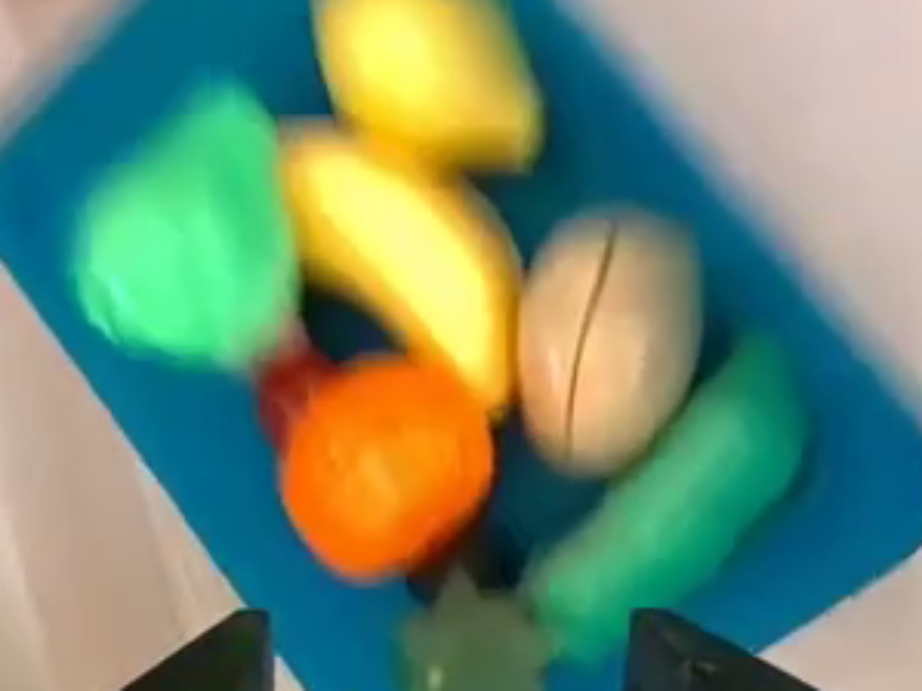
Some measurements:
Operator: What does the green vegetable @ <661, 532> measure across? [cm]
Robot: Around 2.6 cm.
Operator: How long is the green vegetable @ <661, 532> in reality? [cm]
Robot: Around 7.0 cm.
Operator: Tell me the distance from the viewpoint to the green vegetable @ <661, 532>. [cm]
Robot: Around 20.3 cm.
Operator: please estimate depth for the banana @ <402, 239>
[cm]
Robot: Around 22.2 cm.
